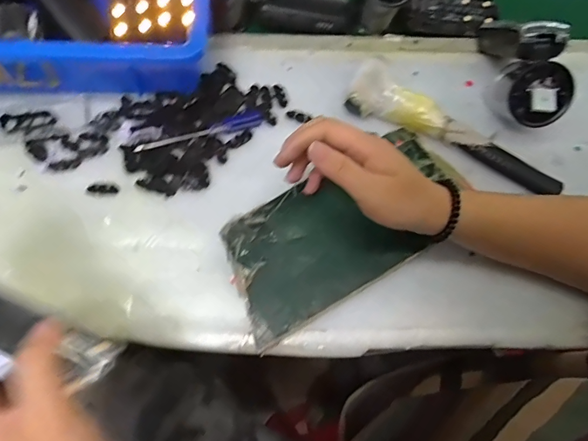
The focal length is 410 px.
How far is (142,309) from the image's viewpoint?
0.349m

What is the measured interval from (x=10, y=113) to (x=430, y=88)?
43.4 centimetres

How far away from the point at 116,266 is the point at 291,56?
0.935 ft

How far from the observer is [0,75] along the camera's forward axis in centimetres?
39.9

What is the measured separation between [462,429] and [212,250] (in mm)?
253

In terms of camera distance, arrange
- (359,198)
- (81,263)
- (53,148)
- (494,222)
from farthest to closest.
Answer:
(53,148)
(81,263)
(494,222)
(359,198)

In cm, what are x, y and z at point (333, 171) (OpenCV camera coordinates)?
(2.7, -3.4, 28.5)

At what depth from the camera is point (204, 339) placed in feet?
1.122

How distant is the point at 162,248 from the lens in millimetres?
369

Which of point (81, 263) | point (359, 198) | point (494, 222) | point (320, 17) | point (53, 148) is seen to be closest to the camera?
point (359, 198)

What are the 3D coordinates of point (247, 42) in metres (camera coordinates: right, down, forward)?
(-0.052, -0.201, 0.467)

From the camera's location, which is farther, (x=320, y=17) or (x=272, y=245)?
(x=320, y=17)

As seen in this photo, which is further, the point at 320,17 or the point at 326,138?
the point at 320,17

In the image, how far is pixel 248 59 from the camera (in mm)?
454

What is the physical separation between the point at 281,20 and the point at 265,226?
0.885 ft

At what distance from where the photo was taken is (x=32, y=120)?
0.414 m

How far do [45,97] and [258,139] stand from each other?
0.220 meters

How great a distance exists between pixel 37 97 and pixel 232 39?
0.697 feet

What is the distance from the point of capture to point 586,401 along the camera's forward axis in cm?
25.6

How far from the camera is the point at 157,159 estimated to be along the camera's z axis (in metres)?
0.401

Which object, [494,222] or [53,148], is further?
[53,148]

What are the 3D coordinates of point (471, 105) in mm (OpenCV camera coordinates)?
(189, -123, 441)

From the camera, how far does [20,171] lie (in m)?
0.395
